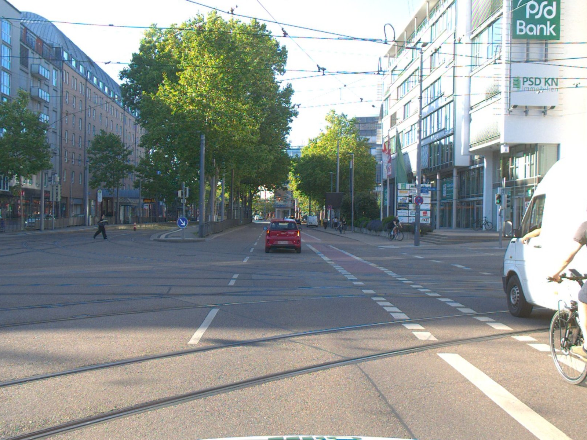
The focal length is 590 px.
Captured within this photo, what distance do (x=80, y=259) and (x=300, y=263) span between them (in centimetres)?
759

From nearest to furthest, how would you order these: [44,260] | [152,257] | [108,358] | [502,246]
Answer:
1. [108,358]
2. [44,260]
3. [152,257]
4. [502,246]

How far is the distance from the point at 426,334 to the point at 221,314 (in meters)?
3.26

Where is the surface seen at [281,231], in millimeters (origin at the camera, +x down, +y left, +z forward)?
(482, 519, 25498)

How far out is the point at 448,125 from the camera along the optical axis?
59880mm

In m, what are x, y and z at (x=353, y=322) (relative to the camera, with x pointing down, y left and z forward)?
(1.50, -0.91, 9.09)

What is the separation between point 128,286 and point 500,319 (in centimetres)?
772

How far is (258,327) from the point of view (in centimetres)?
844

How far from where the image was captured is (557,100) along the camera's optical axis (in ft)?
144

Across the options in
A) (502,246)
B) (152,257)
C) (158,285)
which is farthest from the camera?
(502,246)

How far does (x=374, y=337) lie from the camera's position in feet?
25.9

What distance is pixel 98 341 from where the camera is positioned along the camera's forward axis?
731cm

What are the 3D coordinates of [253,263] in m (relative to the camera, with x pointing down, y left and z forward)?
(1.41, 1.36, 20.31)

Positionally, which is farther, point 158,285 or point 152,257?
point 152,257

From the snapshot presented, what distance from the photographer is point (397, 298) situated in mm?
11942

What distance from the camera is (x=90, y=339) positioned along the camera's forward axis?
24.1 feet

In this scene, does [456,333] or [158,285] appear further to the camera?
[158,285]

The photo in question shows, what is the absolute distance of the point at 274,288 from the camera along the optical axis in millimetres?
13200

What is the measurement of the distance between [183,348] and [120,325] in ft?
5.55

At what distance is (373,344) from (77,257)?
16302mm

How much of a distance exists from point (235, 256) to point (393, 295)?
41.1 feet

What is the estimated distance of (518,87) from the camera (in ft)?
143

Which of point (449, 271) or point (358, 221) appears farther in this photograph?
point (358, 221)
